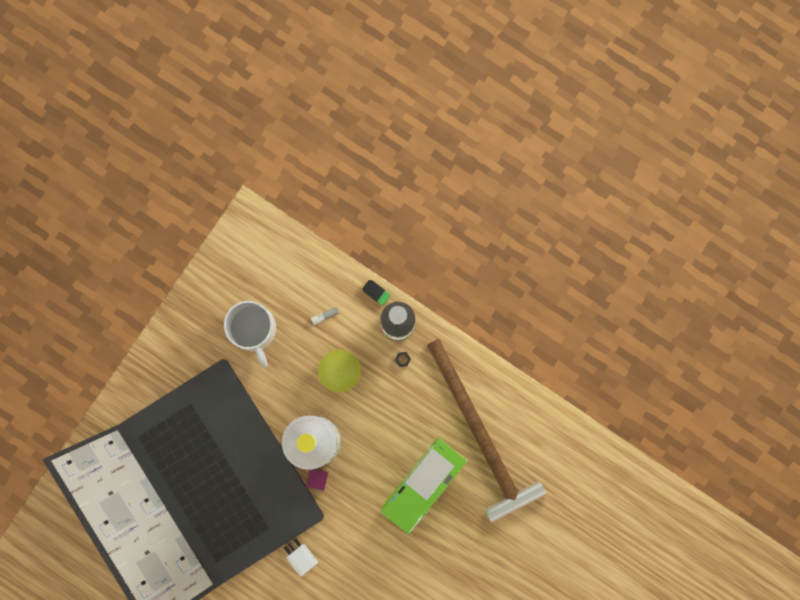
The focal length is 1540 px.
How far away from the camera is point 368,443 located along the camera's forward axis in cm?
275.2

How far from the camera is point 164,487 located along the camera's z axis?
107.62 inches

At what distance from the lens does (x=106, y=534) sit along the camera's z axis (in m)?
2.574

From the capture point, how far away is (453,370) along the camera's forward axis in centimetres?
274.1

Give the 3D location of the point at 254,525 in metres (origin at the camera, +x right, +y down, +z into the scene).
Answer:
(-0.258, 0.400, 2.728)

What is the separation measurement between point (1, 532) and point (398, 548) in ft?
3.738

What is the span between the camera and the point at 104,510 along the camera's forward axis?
260.0 centimetres

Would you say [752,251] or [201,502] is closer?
[201,502]

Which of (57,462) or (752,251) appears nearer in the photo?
(57,462)

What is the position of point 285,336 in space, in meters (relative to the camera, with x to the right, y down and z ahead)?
(-0.206, 0.066, 2.768)

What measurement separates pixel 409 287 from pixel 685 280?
0.627 m

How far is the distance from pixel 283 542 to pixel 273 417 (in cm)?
22.2

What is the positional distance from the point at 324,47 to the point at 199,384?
1091 millimetres

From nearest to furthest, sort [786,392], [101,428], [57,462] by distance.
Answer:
[57,462]
[101,428]
[786,392]

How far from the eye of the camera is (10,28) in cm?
354.0

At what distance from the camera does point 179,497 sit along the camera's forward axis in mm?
2732

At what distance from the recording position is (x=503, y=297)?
348.9 cm
